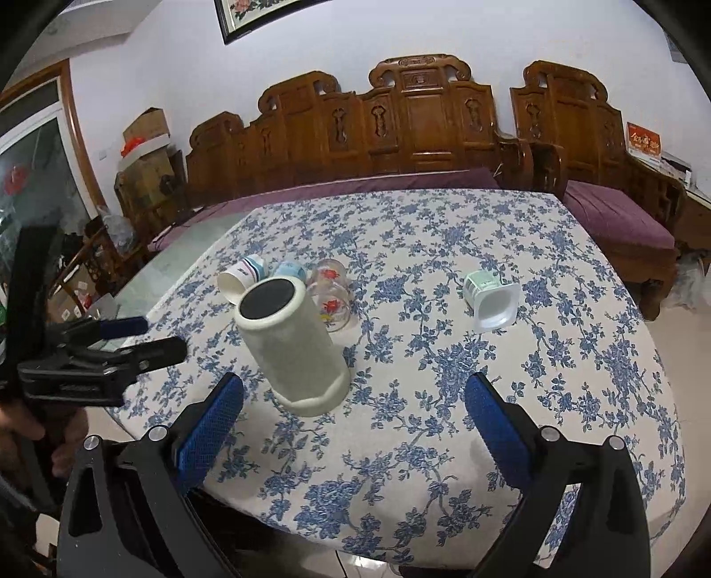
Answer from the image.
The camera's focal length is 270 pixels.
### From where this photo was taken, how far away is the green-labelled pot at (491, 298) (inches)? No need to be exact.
11

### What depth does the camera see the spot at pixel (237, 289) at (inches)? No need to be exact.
18

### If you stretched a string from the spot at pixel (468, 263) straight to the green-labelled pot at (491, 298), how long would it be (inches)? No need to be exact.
6

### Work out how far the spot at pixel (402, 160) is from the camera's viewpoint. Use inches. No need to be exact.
50

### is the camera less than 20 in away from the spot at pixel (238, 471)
Yes

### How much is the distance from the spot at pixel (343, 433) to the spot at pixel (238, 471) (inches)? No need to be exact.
5

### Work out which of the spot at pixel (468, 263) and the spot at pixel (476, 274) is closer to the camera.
spot at pixel (476, 274)

